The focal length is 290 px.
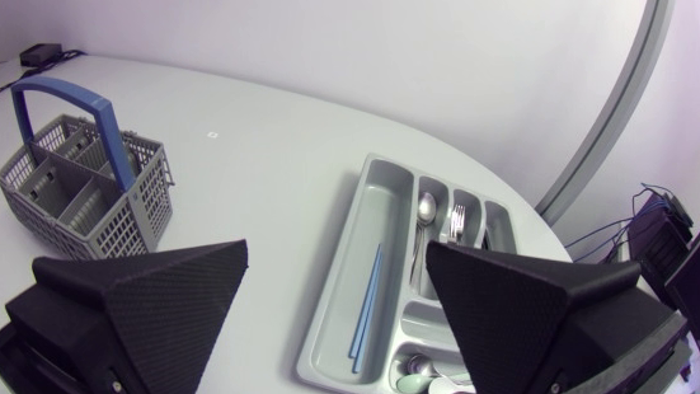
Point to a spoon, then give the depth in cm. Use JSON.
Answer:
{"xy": [427, 207], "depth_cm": 47.3}

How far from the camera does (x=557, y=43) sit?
53.4cm

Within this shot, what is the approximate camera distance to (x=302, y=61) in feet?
2.158

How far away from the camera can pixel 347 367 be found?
276 millimetres

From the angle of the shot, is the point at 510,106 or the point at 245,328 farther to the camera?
the point at 510,106

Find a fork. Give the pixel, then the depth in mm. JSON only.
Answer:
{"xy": [456, 225], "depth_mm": 475}

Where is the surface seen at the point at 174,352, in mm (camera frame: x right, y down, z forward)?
(-42, 39, 53)

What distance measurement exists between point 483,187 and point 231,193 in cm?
52.7

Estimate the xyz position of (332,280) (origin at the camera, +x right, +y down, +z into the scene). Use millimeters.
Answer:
(-19, 91, 304)

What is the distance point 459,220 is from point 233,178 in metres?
0.387

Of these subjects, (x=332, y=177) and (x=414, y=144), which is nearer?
(x=332, y=177)

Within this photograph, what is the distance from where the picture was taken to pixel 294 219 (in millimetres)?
410

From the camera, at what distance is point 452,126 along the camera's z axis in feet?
2.441

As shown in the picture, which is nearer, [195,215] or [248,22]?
[195,215]

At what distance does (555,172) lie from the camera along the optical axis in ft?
2.631

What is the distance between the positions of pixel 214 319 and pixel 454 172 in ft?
2.049

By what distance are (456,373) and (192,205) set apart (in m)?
0.418

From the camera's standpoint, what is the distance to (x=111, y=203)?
23.7 cm

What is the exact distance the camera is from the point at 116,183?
217 millimetres
